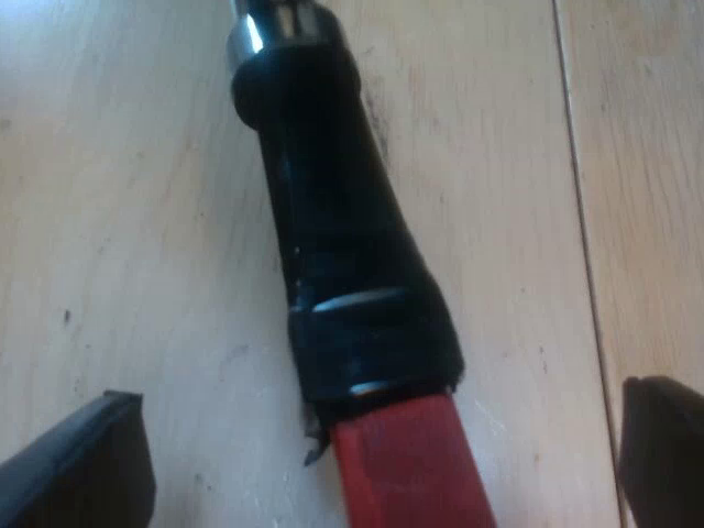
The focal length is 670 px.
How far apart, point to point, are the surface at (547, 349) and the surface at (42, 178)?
18.8 centimetres
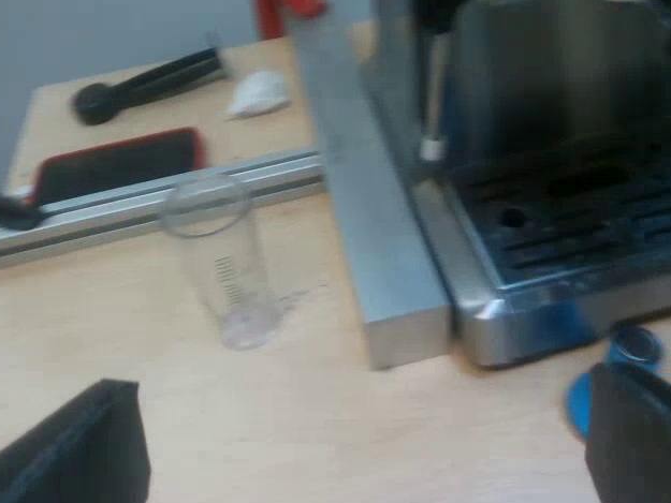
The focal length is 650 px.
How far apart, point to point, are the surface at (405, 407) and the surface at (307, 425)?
6.1 centimetres
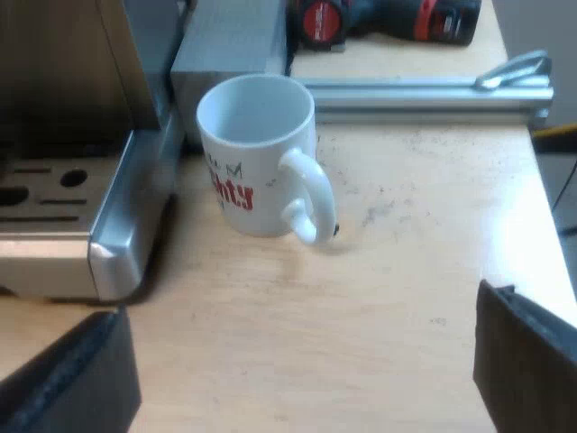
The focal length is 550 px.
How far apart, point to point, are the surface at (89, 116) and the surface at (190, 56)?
9.7 centimetres
